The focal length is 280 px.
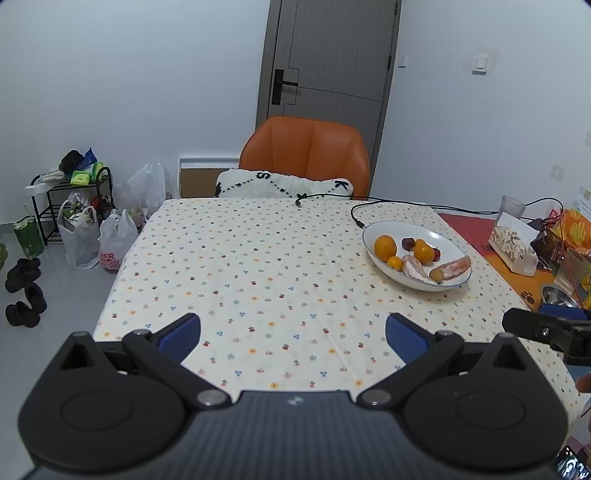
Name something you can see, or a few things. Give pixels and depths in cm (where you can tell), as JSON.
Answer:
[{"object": "shoe rack", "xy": [51, 206]}, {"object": "black cable", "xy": [381, 200]}, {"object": "white plate", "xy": [388, 228], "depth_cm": 52.4}, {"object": "orange chair", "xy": [307, 155], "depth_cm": 103.2}]

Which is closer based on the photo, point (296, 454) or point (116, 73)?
point (296, 454)

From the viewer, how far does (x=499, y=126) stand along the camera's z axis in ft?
2.877

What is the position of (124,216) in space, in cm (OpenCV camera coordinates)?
(-89.5, -13.2, 127.2)

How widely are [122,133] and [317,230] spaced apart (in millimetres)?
1634

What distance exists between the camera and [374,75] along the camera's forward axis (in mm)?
1617

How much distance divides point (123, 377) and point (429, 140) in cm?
162.0

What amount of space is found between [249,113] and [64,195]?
1.414 metres

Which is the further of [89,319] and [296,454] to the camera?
[89,319]

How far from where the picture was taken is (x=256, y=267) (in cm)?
41.8

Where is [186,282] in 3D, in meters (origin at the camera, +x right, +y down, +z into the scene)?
(-0.151, 0.059, 0.366)

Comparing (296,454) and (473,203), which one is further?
(473,203)

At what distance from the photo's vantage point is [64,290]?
1.205 m

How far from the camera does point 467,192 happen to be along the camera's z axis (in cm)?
111.6

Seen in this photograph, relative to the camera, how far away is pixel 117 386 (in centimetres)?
5.4

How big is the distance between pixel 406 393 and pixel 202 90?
71.54 inches

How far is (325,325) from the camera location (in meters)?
0.330

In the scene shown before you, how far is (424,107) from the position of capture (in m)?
1.361
